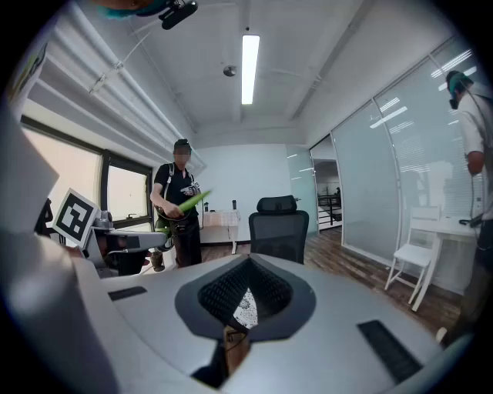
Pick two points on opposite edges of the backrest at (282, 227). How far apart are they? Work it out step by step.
True size ≈ 50.2 cm
Endpoints: (249, 223), (307, 231)
Apparent size = sqrt((307 - 249)^2 + (231 - 223)^2) = 59 px
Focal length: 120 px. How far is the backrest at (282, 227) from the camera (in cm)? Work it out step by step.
Distance = focal length * true size / apparent size = 120 * 50.2 / 59 = 102.1 cm
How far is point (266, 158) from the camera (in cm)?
276.6
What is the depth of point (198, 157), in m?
2.201
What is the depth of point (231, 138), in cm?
278.4
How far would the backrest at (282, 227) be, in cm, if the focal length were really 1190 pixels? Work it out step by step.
Distance = focal length * true size / apparent size = 1190 * 50.2 / 59 = 1012.5 cm
